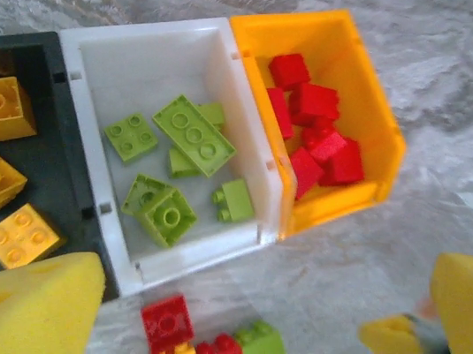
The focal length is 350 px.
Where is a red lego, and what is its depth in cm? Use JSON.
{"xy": [289, 71], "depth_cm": 34.8}
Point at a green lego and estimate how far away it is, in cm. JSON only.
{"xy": [130, 135], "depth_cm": 27.9}
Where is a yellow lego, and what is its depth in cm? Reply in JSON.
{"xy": [22, 238], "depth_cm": 21.9}
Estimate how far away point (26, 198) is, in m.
0.260
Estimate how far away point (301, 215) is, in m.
0.284
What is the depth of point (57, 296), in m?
0.075
